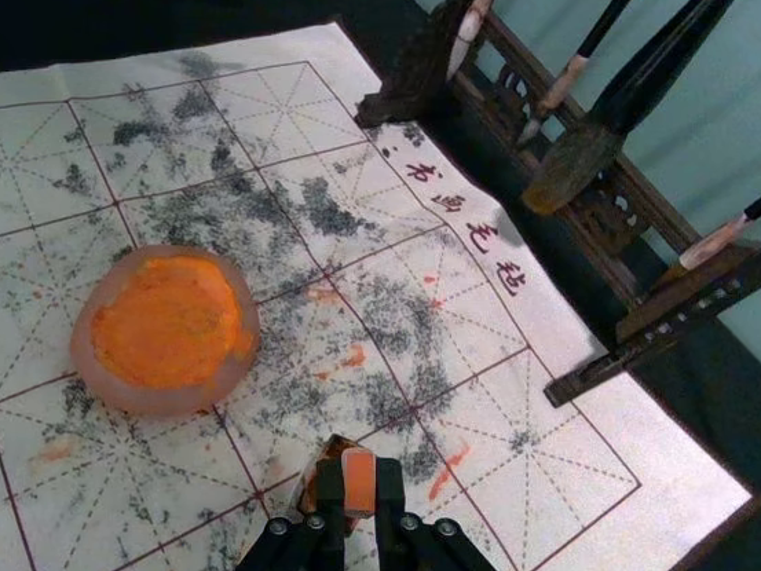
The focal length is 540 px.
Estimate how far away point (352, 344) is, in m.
0.316
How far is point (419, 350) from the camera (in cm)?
32.7
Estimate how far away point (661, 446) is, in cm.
32.6
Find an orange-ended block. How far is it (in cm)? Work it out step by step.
Location: (358, 462)
Edge pixels: (358, 447), (358, 516)
Apparent size = 516 - 447 = 69 px
Physical size ≈ 1.8 cm
Distance from the camera = focal length · physical size / apparent size = 540 · 1.8 / 69 = 14.1 cm
